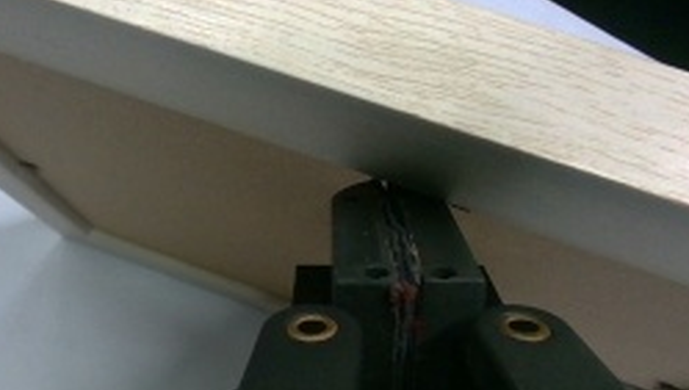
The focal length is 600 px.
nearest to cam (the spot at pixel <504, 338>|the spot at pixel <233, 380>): spot at pixel <504, 338>
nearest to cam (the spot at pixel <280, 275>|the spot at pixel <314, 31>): spot at pixel <314, 31>
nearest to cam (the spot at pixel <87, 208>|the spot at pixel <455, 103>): spot at pixel <455, 103>
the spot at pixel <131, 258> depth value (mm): 265
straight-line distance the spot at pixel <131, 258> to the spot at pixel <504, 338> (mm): 226
